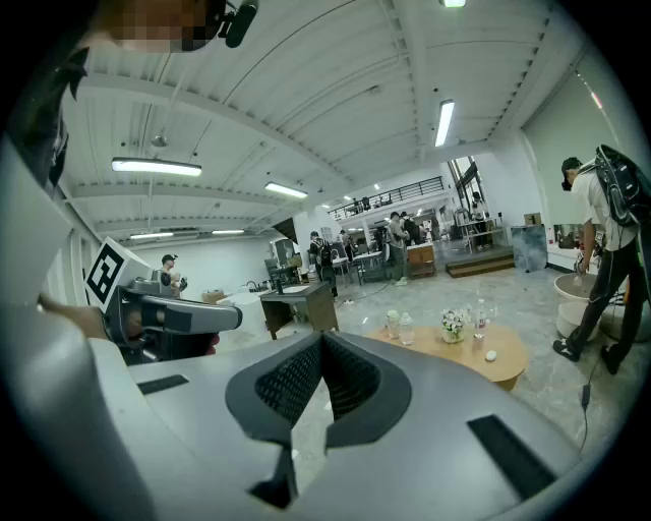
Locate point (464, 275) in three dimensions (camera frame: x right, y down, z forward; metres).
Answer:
(2.821, 0.376, 2.509)

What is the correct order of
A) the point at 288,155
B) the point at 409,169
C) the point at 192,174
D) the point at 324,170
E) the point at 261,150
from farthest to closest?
the point at 409,169 → the point at 324,170 → the point at 288,155 → the point at 261,150 → the point at 192,174

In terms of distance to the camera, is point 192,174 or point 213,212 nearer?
point 192,174

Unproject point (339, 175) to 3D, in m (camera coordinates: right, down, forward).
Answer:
(0.299, -1.908, 3.343)

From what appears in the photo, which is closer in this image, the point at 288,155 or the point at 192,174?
the point at 192,174

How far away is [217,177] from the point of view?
232.2cm

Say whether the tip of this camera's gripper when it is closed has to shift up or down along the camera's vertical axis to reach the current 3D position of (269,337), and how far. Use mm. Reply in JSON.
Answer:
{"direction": "down", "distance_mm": 1238}

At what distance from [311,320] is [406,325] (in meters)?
0.95

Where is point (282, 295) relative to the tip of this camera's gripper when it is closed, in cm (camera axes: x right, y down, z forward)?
(-48.5, 37.8, 154.0)

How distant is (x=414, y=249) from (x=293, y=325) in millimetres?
3062

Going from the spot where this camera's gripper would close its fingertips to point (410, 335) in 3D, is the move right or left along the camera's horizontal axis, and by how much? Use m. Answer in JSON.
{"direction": "right", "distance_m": 0.508}

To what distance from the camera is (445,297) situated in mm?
2044

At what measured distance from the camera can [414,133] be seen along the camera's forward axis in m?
2.18

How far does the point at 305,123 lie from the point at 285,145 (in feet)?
1.38

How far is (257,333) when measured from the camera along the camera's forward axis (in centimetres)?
237.9

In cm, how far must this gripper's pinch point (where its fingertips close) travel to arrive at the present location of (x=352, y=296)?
341.7

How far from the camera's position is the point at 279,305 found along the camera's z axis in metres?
2.09

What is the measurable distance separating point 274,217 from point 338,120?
3800 millimetres

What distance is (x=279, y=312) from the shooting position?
2079mm

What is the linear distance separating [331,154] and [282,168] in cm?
99.8

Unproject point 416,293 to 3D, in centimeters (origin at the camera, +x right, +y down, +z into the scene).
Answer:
(166.1, 67.7, 255.7)

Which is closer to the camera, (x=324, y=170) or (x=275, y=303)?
(x=275, y=303)

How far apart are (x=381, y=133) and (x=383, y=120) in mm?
346

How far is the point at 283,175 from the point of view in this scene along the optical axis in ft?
9.94

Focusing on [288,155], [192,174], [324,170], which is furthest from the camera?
[324,170]

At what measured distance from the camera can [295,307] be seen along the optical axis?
2019 mm

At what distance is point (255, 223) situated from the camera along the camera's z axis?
5.03m
